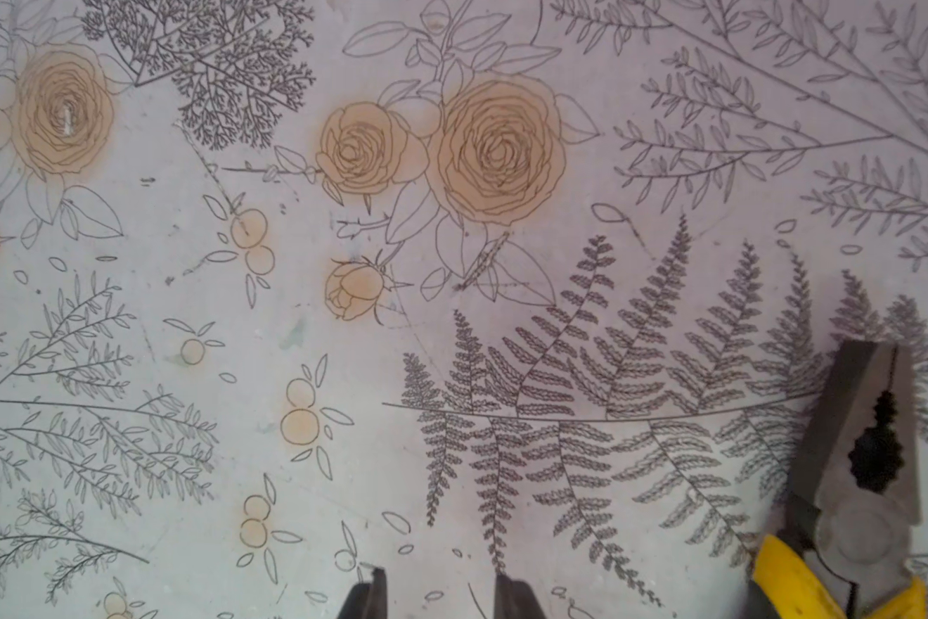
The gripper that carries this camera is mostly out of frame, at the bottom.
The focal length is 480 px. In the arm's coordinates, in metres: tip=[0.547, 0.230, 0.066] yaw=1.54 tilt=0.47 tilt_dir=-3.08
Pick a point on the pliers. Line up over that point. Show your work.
Pliers: at (836, 612)
Where the gripper would land: (446, 526)
Error right in the picture ≈ 0.095 m
Error up in the picture ≈ -0.009 m
Picture right, in the arm's axes = (cos(yaw), sin(yaw)) = (cos(1.54), sin(1.54)) = (0.031, 1.000)
Picture up, in the arm's axes = (-sin(yaw), cos(yaw)) = (-1.000, 0.031)
Move = error right * picture right + error up * picture up = 0.095 * (0.031, 1.000) + (-0.009) * (-1.000, 0.031) = (0.012, 0.095) m
Target = tip + move = (0.547, 0.230) + (0.012, 0.095) = (0.559, 0.325) m
Length of the move = sqrt(0.012^2 + 0.095^2) = 0.096 m
Lined up before the move (within 0.02 m)? 0.096 >= 0.02, so no
